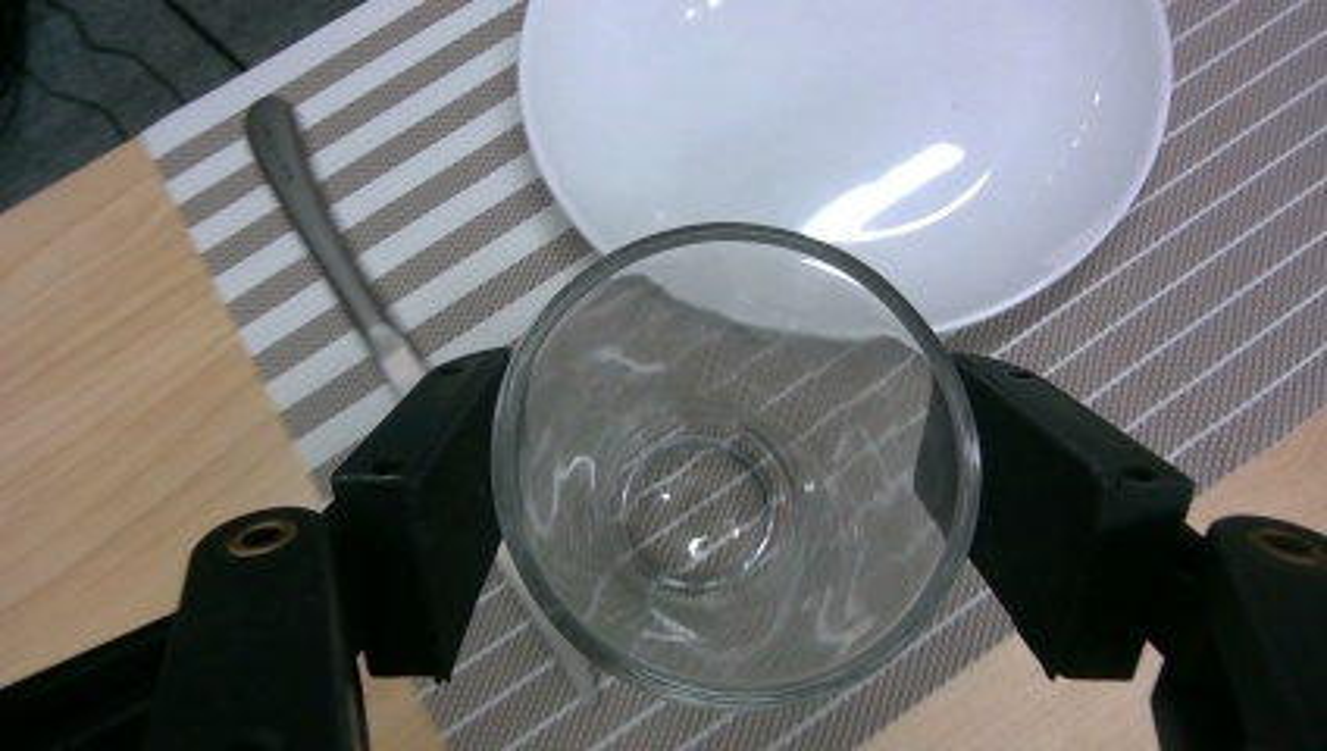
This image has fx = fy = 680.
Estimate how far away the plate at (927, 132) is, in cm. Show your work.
True size ≈ 18.1 cm
Edges: (539, 165), (1150, 165)
Size in the image = 1150 - 539 = 611 px
Depth = focal length × true size / size in the image = 680 × 18.1 / 611 = 20.1 cm
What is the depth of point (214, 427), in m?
0.218
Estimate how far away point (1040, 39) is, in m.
0.221
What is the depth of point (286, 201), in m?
0.230
